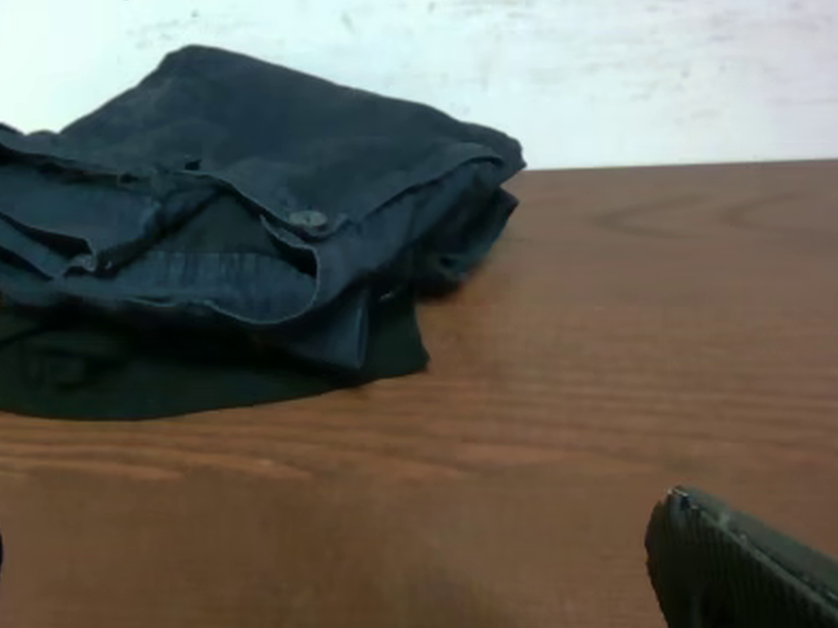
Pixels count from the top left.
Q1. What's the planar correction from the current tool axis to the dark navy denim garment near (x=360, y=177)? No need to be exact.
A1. 0.02 m right and 0.04 m down

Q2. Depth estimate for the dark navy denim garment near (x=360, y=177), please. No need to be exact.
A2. ~0.36 m

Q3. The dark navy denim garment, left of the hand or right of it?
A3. right

